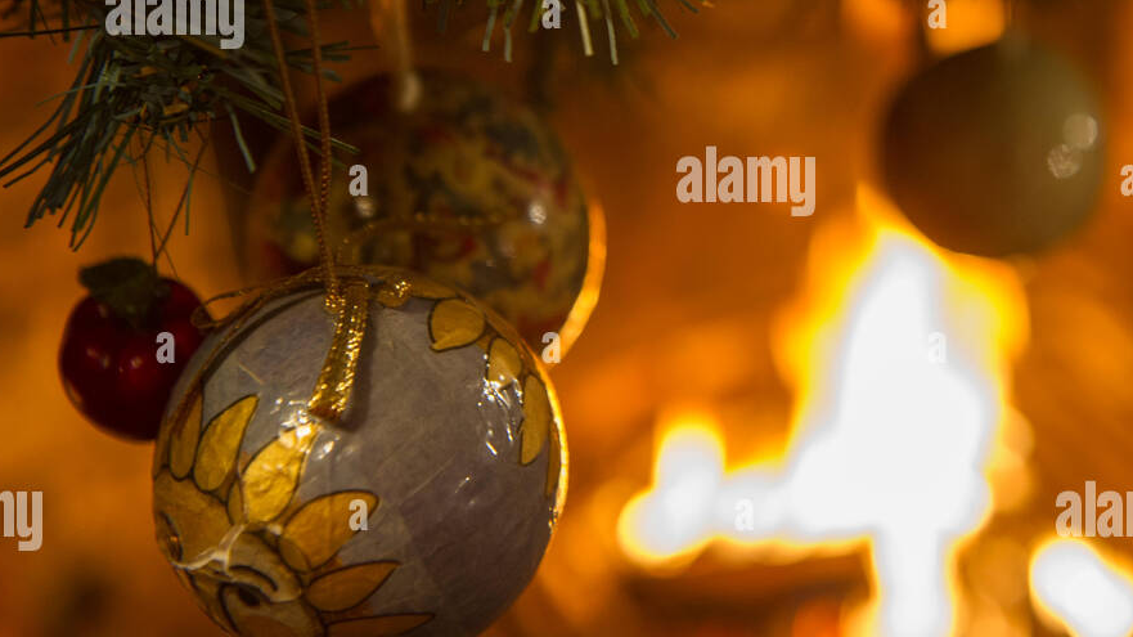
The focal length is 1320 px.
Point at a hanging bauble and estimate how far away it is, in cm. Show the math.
Pixel: (359, 471)
Edge pixels: (184, 582), (535, 358)
Size in the image = √((535 − 184)² + (582 − 358)²) = 416 px
Actual size ≈ 7.5 cm
Depth = focal length × actual size / size in the image = 1320 × 7.5 / 416 = 23.8 cm
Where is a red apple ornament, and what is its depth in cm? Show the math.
Pixel: (127, 346)
Edge pixels: (112, 433), (142, 260)
Size in the image = √((142 − 112)² + (433 − 260)²) = 176 px
Actual size ≈ 3.6 cm
Depth = focal length × actual size / size in the image = 1320 × 3.6 / 176 = 27.0 cm
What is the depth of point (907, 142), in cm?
38.5
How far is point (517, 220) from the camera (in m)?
0.30
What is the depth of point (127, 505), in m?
0.54
